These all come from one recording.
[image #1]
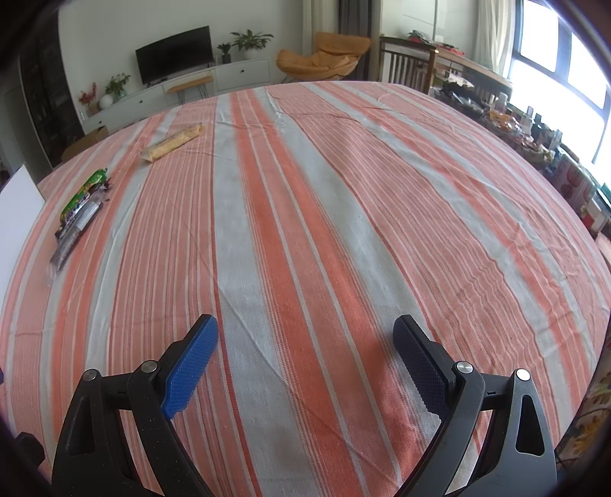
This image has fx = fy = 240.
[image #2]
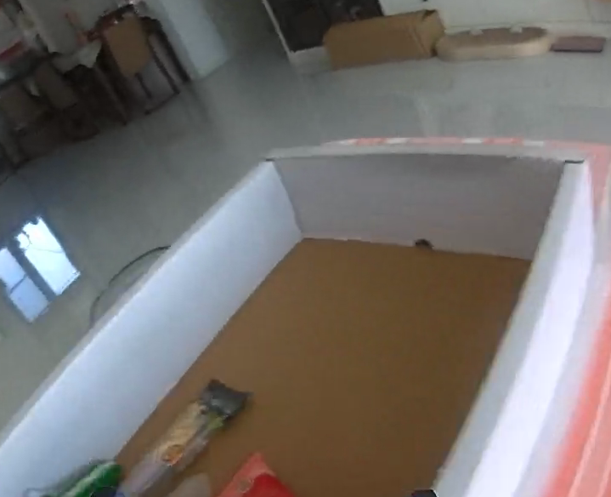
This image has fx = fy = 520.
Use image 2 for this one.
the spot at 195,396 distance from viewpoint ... 41 centimeters
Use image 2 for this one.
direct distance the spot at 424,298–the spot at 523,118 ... 171 centimeters
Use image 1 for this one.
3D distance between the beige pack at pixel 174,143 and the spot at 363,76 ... 251 centimeters
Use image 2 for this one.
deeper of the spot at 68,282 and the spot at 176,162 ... the spot at 176,162
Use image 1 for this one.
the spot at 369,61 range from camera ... 173 centimeters
